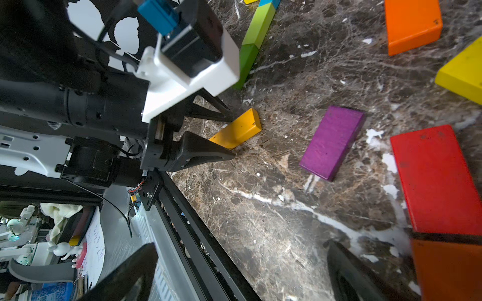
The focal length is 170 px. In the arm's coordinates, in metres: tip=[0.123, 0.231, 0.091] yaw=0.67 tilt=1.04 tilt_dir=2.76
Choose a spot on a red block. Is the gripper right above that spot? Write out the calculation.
Red block: pixel (437, 177)
Spot straight below the gripper: (299, 242)
Gap right in the picture ~ 0.096 m
Gap up in the picture ~ 0.039 m
Picture right, in the arm's axes = (cos(yaw), sin(yaw)) = (cos(0.67), sin(0.67)) = (0.784, 0.621)
Picture up, in the arm's axes = (-sin(yaw), cos(yaw)) = (-0.621, 0.784)
Move = gap right * picture right + gap up * picture up = 0.096 * (0.784, 0.621) + 0.039 * (-0.621, 0.784) = (0.051, 0.090) m
Goal = tip + move = (0.123, 0.231) + (0.051, 0.090) = (0.174, 0.321) m
Distance to move = sqrt(0.051**2 + 0.090**2) = 0.103 m
Lined up (within 0.02 m)? 0.103 >= 0.02, so no
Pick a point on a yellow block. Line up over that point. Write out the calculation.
Yellow block: pixel (245, 127)
Spot straight below the gripper: (299, 242)
Gap right in the picture ~ -0.049 m
Gap up in the picture ~ 0.125 m
Picture right, in the arm's axes = (cos(yaw), sin(yaw)) = (cos(0.67), sin(0.67)) = (0.784, 0.621)
Picture up, in the arm's axes = (-sin(yaw), cos(yaw)) = (-0.621, 0.784)
Move = gap right * picture right + gap up * picture up = -0.049 * (0.784, 0.621) + 0.125 * (-0.621, 0.784) = (-0.116, 0.068) m
Goal = tip + move = (0.123, 0.231) + (-0.116, 0.068) = (0.007, 0.299) m
Distance to move = sqrt((-0.116)**2 + 0.068**2) = 0.134 m
Already lined up (within 0.02 m)? 0.134 >= 0.02, so no
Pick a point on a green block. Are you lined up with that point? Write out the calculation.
Green block: pixel (263, 16)
Spot straight below the gripper: (299, 242)
Gap right in the picture ~ -0.009 m
Gap up in the picture ~ 0.285 m
Picture right, in the arm's axes = (cos(yaw), sin(yaw)) = (cos(0.67), sin(0.67)) = (0.784, 0.621)
Picture up, in the arm's axes = (-sin(yaw), cos(yaw)) = (-0.621, 0.784)
Move = gap right * picture right + gap up * picture up = -0.009 * (0.784, 0.621) + 0.285 * (-0.621, 0.784) = (-0.184, 0.218) m
Goal = tip + move = (0.123, 0.231) + (-0.184, 0.218) = (-0.061, 0.449) m
Distance to move = sqrt((-0.184)**2 + 0.218**2) = 0.285 m
Lined up (within 0.02 m)? 0.285 >= 0.02, so no
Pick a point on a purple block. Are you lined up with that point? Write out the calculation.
Purple block: pixel (342, 122)
Spot straight below the gripper: (299, 242)
Gap right in the picture ~ 0.055 m
Gap up in the picture ~ 0.090 m
Picture right, in the arm's axes = (cos(yaw), sin(yaw)) = (cos(0.67), sin(0.67)) = (0.784, 0.621)
Picture up, in the arm's axes = (-sin(yaw), cos(yaw)) = (-0.621, 0.784)
Move = gap right * picture right + gap up * picture up = 0.055 * (0.784, 0.621) + 0.090 * (-0.621, 0.784) = (-0.013, 0.105) m
Goal = tip + move = (0.123, 0.231) + (-0.013, 0.105) = (0.110, 0.336) m
Distance to move = sqrt((-0.013)**2 + 0.105**2) = 0.106 m
Lined up (within 0.02 m)? 0.106 >= 0.02, so no
